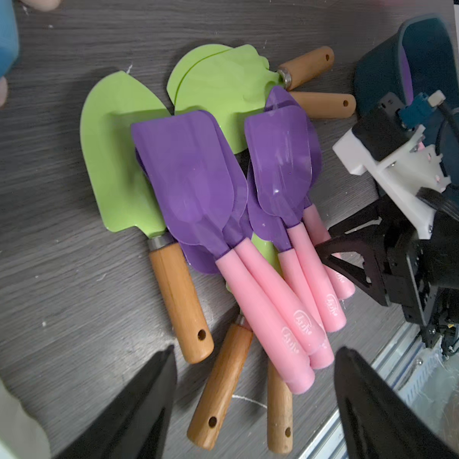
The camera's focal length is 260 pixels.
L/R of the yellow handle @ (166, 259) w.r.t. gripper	left
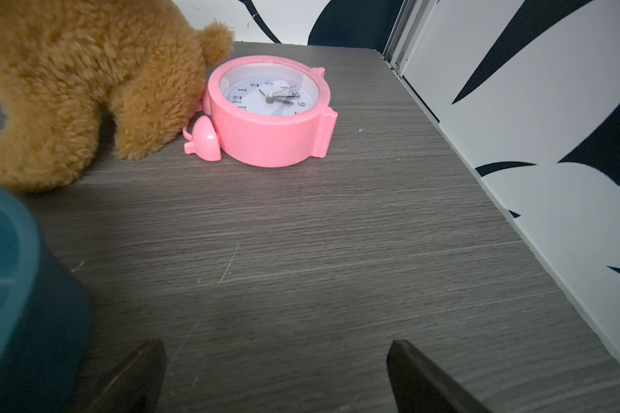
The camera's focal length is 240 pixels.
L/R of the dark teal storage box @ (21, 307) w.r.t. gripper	left
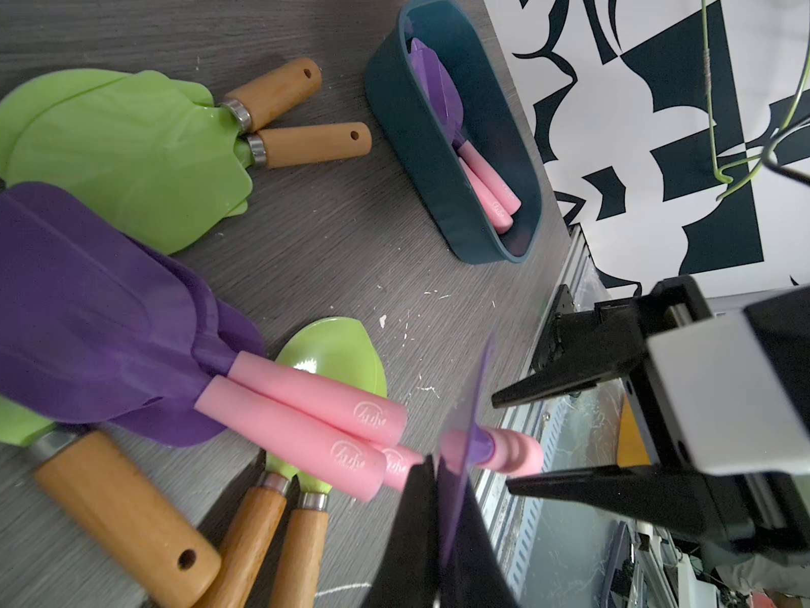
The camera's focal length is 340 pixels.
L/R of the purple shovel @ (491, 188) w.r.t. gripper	right
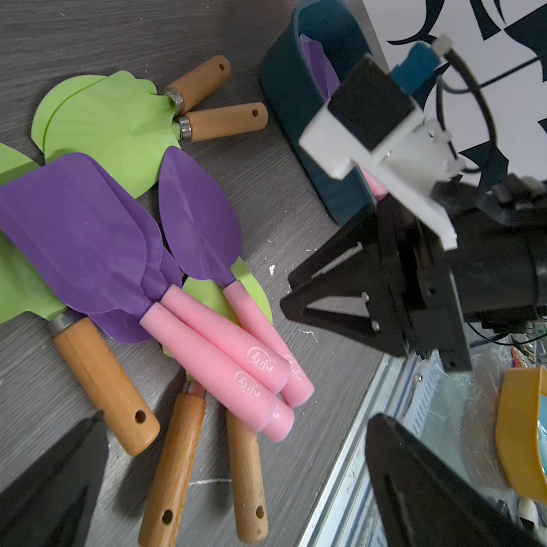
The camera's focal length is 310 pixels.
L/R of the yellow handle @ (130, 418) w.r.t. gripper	left
